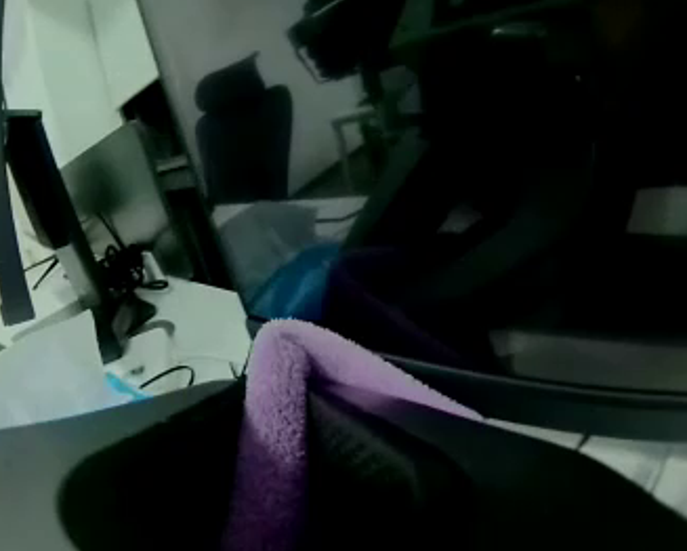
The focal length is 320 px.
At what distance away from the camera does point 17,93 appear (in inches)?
32.47

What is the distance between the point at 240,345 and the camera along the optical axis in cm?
33.4

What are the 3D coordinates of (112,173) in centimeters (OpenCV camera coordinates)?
(-36.8, -15.6, 40.5)

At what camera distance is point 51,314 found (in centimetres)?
43.4

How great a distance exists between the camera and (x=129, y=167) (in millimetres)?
374

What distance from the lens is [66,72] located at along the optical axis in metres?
0.67

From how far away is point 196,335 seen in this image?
0.36m

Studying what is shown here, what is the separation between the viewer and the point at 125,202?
432 mm

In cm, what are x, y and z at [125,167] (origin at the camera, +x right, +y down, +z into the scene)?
(-32.1, -15.5, 38.0)

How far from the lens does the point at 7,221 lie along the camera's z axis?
0.409 ft

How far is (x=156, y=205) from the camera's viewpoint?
393 millimetres

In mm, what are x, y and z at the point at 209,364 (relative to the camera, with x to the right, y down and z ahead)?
(-137, 98, 313)
